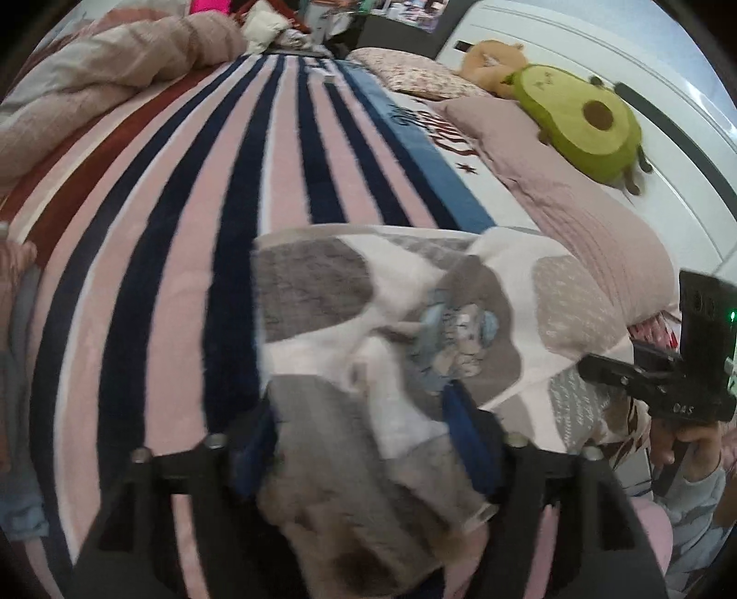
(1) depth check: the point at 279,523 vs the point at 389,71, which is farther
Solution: The point at 389,71, I'd say.
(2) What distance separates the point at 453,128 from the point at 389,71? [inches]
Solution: Approximately 14.2 in.
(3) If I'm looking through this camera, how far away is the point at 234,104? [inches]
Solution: Close to 13.5 in.
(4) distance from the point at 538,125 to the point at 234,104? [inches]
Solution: Best guess: 25.4 in.
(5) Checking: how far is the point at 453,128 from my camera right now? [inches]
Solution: 19.8 in from the camera.
